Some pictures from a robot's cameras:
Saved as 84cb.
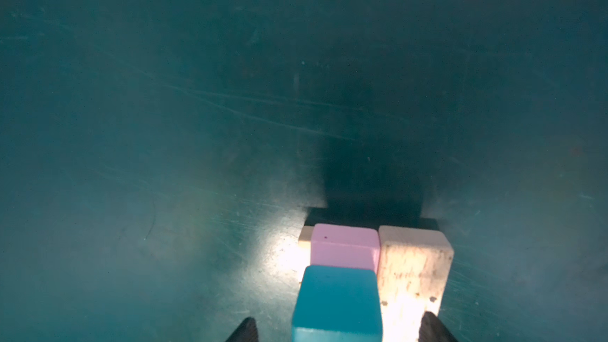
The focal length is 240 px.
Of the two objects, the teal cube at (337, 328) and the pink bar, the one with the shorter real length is the pink bar.
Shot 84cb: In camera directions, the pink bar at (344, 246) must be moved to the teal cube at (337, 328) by 3 mm left, 19 mm down and 23 mm back.
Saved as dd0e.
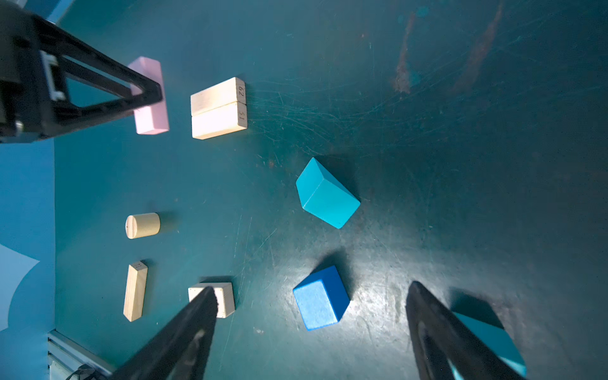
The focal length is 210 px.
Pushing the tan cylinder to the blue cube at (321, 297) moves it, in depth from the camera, closer
